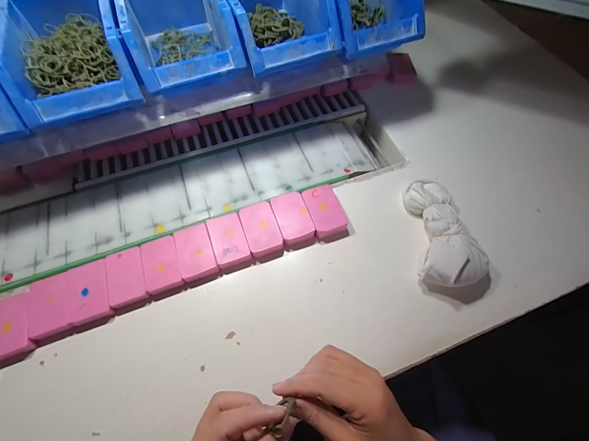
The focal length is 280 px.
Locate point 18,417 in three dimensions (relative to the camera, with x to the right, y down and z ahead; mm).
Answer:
(-293, 210, 300)

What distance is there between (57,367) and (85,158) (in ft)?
0.99

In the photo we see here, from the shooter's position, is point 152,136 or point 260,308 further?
point 152,136

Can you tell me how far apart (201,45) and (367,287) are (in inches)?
16.17

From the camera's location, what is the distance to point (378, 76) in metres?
0.55

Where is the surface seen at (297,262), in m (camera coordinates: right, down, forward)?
(0.005, 0.057, 0.379)

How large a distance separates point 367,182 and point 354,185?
0.070ft

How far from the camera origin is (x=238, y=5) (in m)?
0.33

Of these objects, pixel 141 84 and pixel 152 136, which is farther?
pixel 152 136

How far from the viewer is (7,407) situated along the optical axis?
0.997ft

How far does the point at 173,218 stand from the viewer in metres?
0.40

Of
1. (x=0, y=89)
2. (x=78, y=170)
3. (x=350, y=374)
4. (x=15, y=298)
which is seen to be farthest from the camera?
(x=78, y=170)

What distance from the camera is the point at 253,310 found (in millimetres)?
349

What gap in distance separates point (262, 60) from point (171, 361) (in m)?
0.37

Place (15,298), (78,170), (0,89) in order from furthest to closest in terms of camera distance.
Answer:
1. (78,170)
2. (15,298)
3. (0,89)

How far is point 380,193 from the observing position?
0.42 metres

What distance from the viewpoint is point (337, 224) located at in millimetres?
385

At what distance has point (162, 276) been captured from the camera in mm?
353

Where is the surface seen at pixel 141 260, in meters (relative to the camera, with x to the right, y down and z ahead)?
(-0.195, 0.052, 0.361)

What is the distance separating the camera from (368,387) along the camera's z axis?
0.768 feet

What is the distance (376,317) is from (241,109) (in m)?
0.40

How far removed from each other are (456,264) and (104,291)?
16.67 inches

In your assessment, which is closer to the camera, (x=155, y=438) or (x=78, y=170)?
(x=155, y=438)
